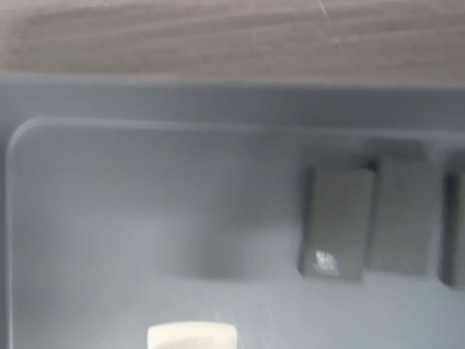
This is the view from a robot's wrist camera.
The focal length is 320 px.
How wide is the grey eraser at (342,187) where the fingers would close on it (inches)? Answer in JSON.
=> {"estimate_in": 1.0}
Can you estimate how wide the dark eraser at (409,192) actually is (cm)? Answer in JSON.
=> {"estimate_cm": 2.4}
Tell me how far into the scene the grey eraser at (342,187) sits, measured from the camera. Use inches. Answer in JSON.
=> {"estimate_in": 5.3}
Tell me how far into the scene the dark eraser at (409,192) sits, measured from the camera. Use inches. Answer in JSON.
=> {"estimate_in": 5.1}
